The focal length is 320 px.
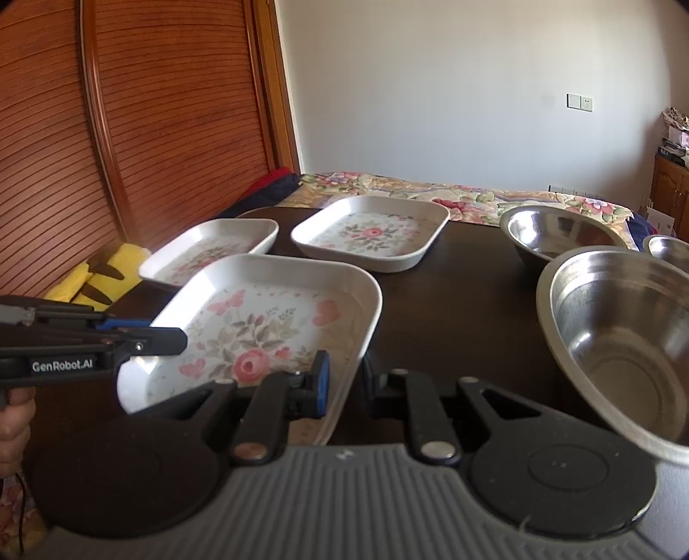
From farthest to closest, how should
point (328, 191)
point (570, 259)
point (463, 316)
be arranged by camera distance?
point (328, 191), point (463, 316), point (570, 259)

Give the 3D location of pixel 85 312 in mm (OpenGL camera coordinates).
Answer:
(-176, -19, -159)

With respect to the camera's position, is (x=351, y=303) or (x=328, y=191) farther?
(x=328, y=191)

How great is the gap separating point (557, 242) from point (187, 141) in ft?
3.33

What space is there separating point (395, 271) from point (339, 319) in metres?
0.12

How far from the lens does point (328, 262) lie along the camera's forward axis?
0.618 ft

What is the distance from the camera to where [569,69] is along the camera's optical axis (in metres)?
1.19

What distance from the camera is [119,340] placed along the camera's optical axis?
4.95 inches

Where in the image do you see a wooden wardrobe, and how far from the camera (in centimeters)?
[129,129], 65.3 centimeters

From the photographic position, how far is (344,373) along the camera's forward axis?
14.5 cm

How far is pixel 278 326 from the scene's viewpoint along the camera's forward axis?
0.17m

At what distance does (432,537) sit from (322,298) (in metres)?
0.16

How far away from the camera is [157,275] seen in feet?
1.07

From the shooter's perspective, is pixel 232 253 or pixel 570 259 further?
pixel 232 253

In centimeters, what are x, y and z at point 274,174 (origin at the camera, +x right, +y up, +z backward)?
(-30.1, 45.1, -124.2)

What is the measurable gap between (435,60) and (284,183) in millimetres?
1267

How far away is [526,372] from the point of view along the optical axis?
6.60 inches

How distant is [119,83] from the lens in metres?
0.57
